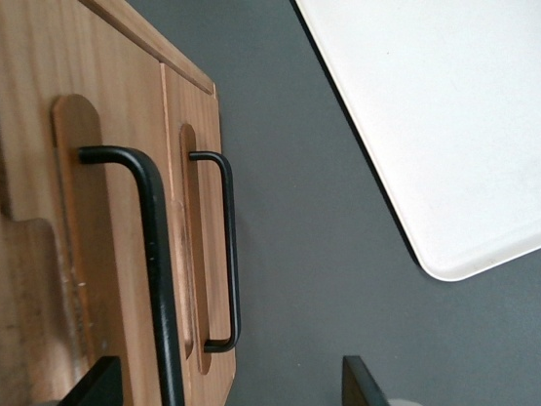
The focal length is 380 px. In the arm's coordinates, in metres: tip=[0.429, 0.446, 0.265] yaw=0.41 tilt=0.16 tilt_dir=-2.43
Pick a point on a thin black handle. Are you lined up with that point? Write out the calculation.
Thin black handle: pixel (135, 160)
Going straight down, the gripper lands at: (280, 237)
Error right in the picture ≈ -0.038 m
Error up in the picture ≈ 0.084 m
Picture right, in the arm's axes = (cos(yaw), sin(yaw)) = (cos(0.41), sin(0.41)) = (0.917, 0.399)
Picture up, in the arm's axes = (-sin(yaw), cos(yaw)) = (-0.399, 0.917)
Move = error right × picture right + error up × picture up = -0.038 × (0.917, 0.399) + 0.084 × (-0.399, 0.917) = (-0.068, 0.062) m
Goal = tip + move = (0.429, 0.446) + (-0.068, 0.062) = (0.361, 0.508) m
Distance to move = √((-0.068)² + 0.062²) = 0.092 m
Lined up (within 0.02 m)? 0.092 ≥ 0.02, so no
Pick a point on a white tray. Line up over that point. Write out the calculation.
White tray: pixel (446, 83)
Going straight down, the gripper lands at: (280, 237)
Error right in the picture ≈ 0.169 m
Error up in the picture ≈ 0.161 m
Picture right, in the arm's axes = (cos(yaw), sin(yaw)) = (cos(0.41), sin(0.41)) = (0.917, 0.399)
Picture up, in the arm's axes = (-sin(yaw), cos(yaw)) = (-0.399, 0.917)
Move = error right × picture right + error up × picture up = 0.169 × (0.917, 0.399) + 0.161 × (-0.399, 0.917) = (0.091, 0.215) m
Goal = tip + move = (0.429, 0.446) + (0.091, 0.215) = (0.520, 0.661) m
Distance to move = √(0.091² + 0.215²) = 0.233 m
Lined up before the move (within 0.02 m)? 0.233 ≥ 0.02, so no
